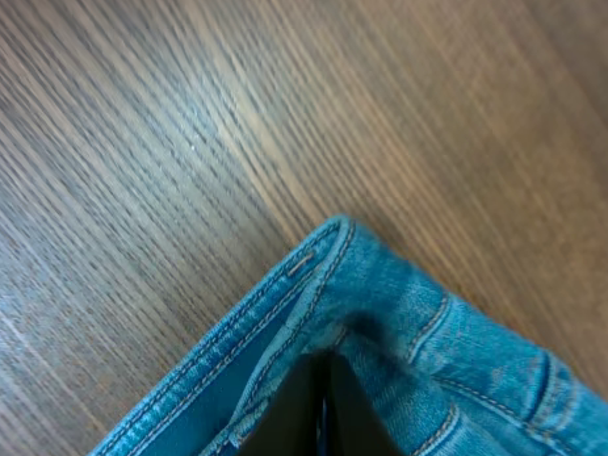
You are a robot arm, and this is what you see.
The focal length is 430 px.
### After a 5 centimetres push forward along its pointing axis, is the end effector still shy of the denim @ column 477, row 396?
Nope.

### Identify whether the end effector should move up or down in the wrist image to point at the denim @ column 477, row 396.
Down.

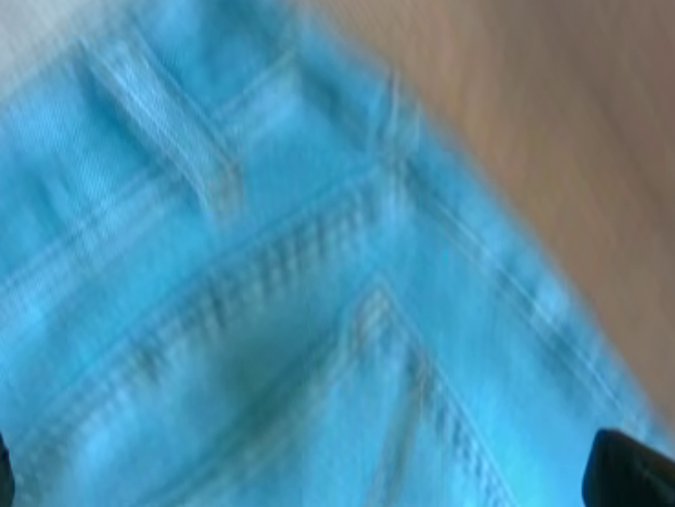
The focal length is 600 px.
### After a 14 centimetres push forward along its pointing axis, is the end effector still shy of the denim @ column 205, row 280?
Nope.

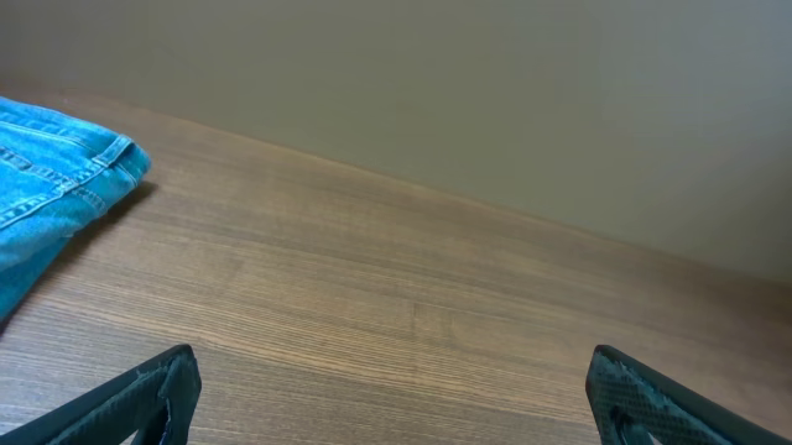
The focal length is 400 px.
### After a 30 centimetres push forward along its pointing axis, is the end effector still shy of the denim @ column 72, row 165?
Nope.

